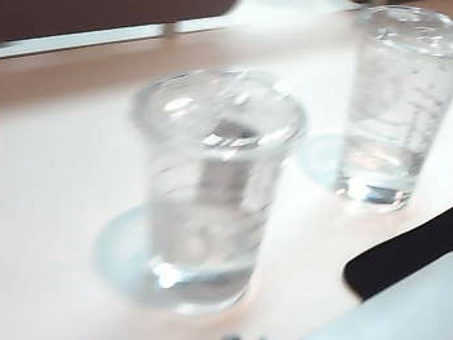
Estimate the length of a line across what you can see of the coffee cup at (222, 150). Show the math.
True size ≈ 14.3 cm
Opposite edges: (213, 69), (240, 295)
Apparent size = √((240 - 213)² + (295 - 69)²) = 228 px
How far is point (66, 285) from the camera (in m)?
0.359
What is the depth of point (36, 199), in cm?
42.2
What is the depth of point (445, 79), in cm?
41.9
